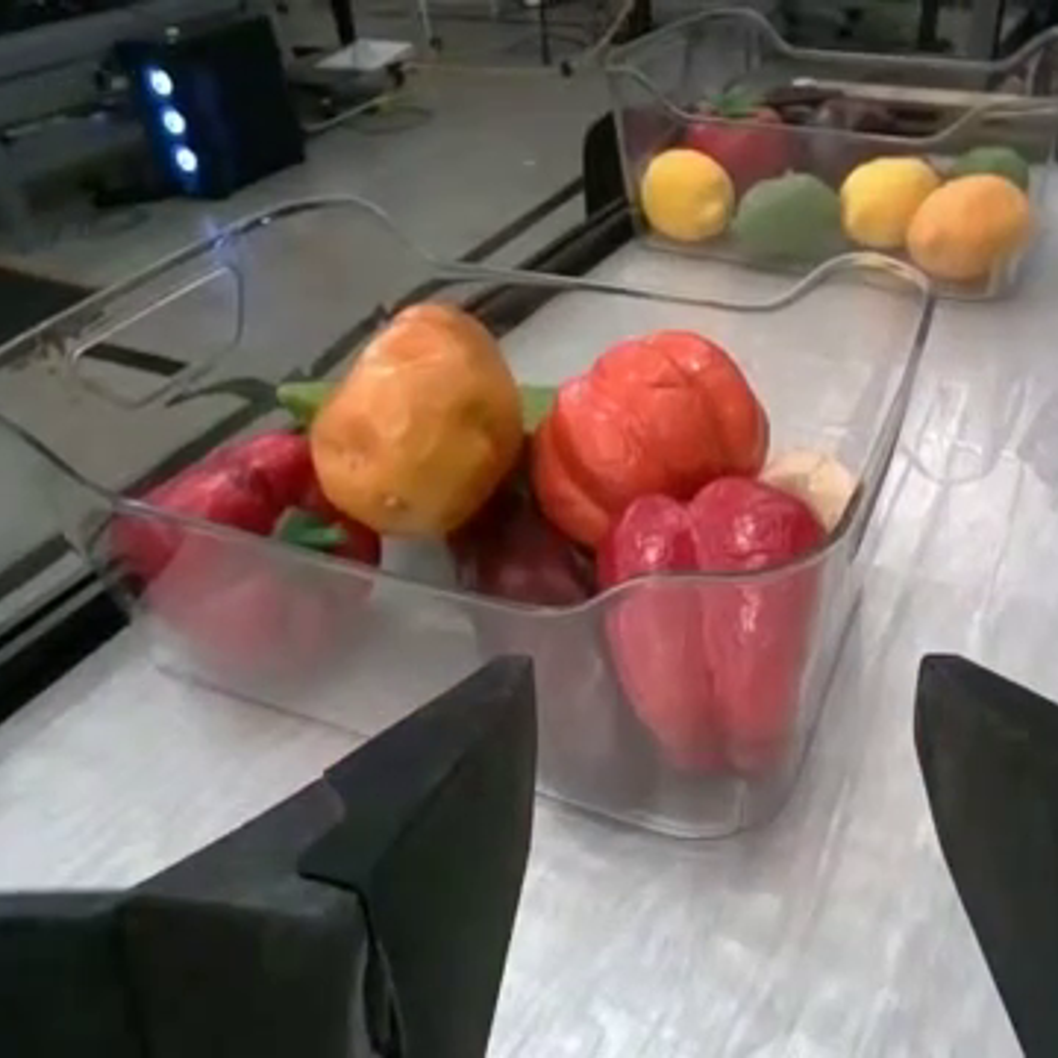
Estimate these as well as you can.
If both were identical tools, which would look larger to this wrist camera, the red pepper near (709, 636) or the yellow lemon near (683, 177)?
the red pepper
Moving the red pepper near (709, 636) and the yellow lemon near (683, 177) only sideways so that one eclipses the other as seen from the camera, which gets eclipsed, the yellow lemon near (683, 177) or the red pepper near (709, 636)?
the yellow lemon
